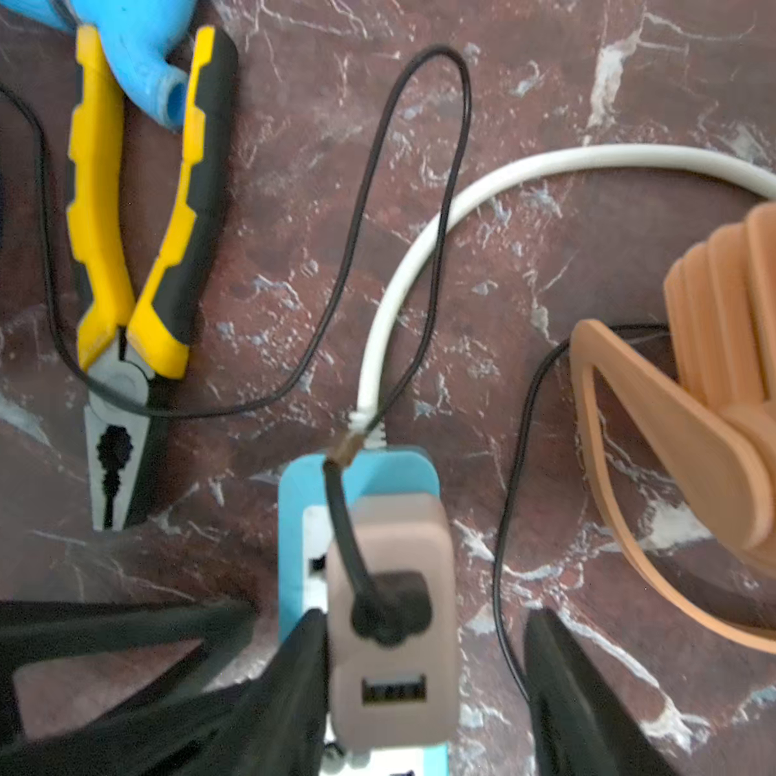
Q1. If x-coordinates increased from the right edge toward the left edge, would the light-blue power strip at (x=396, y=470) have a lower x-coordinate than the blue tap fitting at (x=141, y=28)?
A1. yes

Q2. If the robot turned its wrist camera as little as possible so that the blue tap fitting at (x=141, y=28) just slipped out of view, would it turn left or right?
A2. right

